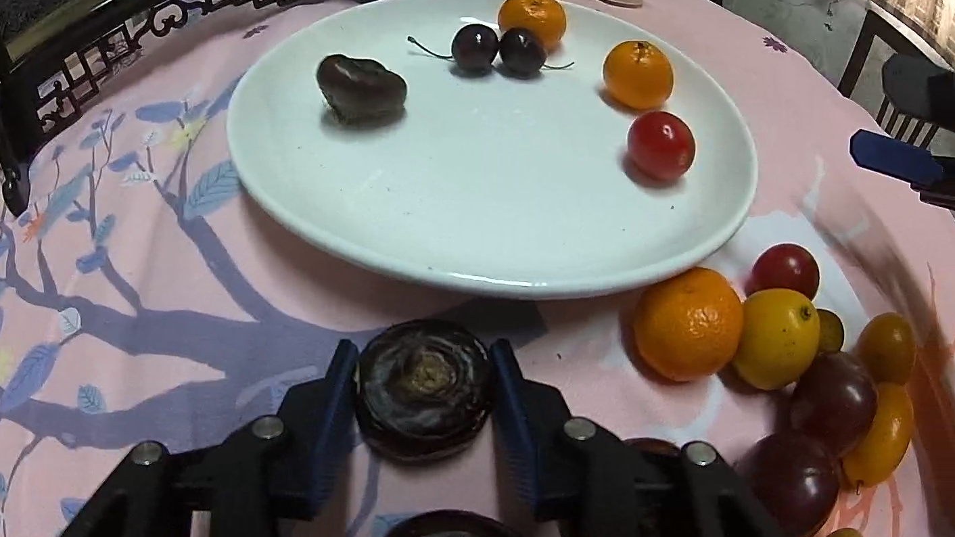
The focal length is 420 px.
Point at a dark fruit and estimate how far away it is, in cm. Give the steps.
Pixel: (423, 397)
Edge pixels: (357, 391), (492, 391)
Size in the image = 492 - 357 = 135 px
Actual size: about 3.5 cm
Distance from the camera = focal length * actual size / size in the image = 420 * 3.5 / 135 = 10.9 cm
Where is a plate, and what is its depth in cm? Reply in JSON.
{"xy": [490, 235], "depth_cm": 15.1}
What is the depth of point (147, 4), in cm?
25.9
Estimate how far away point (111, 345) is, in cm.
13.4
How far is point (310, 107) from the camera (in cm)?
20.5
